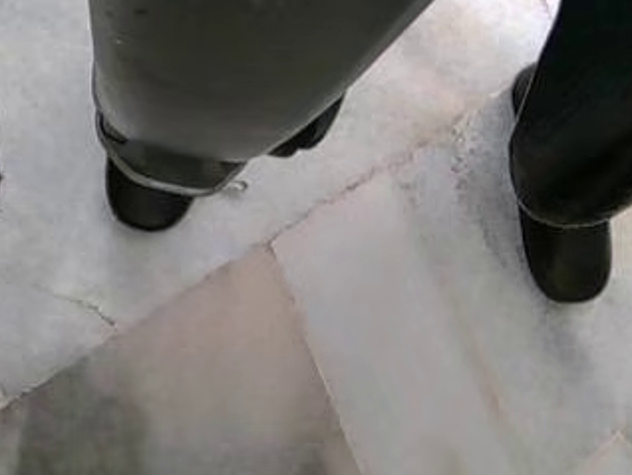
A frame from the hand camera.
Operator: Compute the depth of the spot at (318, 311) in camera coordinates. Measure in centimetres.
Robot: 63
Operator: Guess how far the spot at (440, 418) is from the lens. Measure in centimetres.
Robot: 64
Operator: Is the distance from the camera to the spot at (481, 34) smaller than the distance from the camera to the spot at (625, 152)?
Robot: no
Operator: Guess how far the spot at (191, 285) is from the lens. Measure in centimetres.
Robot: 61
